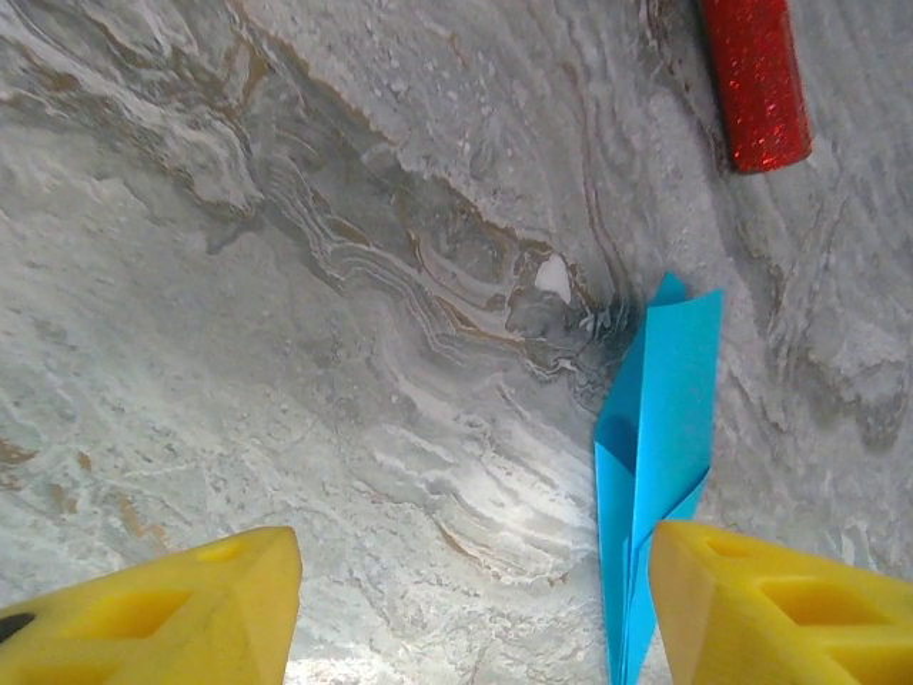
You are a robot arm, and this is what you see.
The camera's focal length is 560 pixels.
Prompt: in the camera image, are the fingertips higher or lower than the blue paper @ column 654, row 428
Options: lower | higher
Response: lower

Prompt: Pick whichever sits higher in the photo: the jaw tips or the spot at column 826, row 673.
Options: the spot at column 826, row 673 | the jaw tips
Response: the jaw tips

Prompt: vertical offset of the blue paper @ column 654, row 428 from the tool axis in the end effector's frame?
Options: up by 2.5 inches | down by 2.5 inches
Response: down by 2.5 inches

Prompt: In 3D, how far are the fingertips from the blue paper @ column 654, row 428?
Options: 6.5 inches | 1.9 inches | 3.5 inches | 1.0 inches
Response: 6.5 inches

